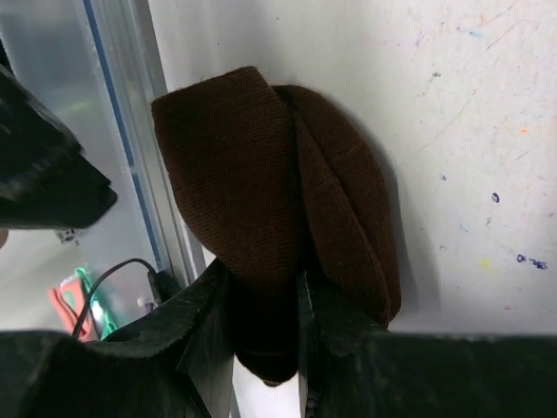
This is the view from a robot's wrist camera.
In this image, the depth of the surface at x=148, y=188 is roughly 11 inches.
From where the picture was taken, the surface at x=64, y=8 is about 12 inches away.
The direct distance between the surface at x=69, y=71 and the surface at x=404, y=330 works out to 13 inches.
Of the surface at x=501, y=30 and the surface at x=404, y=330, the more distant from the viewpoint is the surface at x=404, y=330.
